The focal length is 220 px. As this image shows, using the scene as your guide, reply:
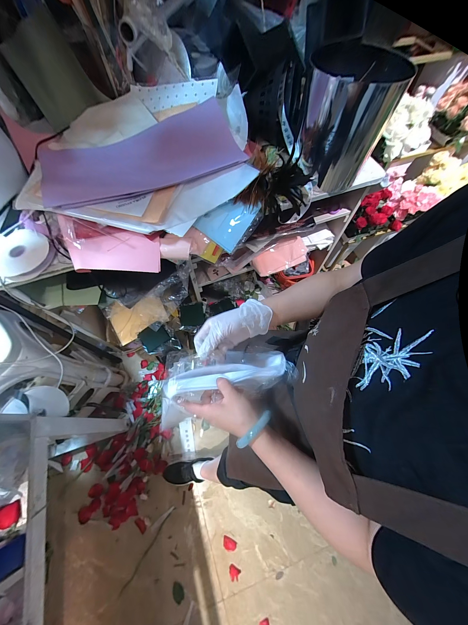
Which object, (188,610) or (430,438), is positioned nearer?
(430,438)

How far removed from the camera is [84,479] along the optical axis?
1.032 m

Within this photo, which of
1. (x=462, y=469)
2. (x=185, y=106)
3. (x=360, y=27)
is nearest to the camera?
(x=462, y=469)

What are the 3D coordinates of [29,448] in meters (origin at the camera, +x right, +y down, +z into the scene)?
(-0.504, 0.334, 0.547)

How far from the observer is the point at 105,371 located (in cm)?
107.3

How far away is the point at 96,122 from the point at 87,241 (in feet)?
1.896

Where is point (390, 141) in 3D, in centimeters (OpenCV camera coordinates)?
(57.2, -62.6, 81.3)

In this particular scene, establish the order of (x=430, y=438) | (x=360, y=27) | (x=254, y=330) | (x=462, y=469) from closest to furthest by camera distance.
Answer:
1. (x=462, y=469)
2. (x=430, y=438)
3. (x=254, y=330)
4. (x=360, y=27)

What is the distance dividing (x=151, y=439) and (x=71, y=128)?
4.448 feet

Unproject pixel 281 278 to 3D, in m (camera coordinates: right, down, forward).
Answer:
(0.287, -0.208, 1.342)

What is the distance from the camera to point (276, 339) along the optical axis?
22.31 inches

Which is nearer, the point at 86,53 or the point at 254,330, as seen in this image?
the point at 254,330

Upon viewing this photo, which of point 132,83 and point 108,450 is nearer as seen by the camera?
point 132,83

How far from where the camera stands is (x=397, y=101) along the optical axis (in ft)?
1.914

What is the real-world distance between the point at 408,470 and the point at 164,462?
45.81 inches

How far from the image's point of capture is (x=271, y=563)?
93.6 centimetres

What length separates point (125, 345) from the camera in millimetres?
1157

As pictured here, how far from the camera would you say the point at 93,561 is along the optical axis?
3.002 ft

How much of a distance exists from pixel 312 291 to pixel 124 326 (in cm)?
100.4

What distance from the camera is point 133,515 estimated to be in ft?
3.212

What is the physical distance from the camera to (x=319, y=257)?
133.1 cm

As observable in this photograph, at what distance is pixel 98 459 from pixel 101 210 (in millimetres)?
1124

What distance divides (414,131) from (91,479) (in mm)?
1999
